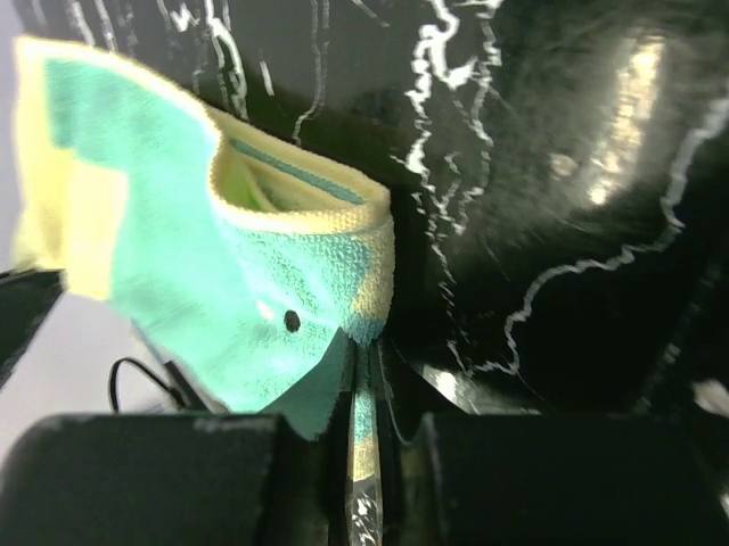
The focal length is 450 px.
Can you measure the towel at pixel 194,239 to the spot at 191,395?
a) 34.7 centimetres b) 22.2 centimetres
a)
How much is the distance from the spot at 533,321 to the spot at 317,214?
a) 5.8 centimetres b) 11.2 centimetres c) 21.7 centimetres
a)
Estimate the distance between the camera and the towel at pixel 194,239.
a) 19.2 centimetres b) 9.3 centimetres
a)
